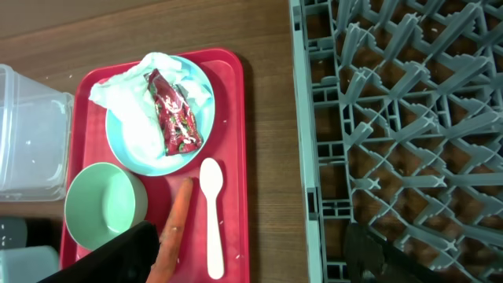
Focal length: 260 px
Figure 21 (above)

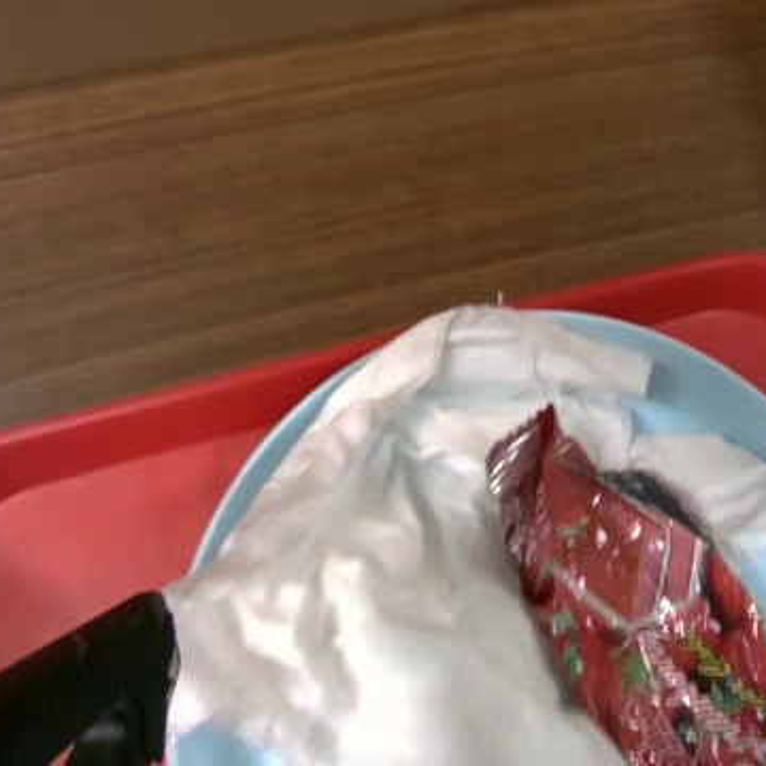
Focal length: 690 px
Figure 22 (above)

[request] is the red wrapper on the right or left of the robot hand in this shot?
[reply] right
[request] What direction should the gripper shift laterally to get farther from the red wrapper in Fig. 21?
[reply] right
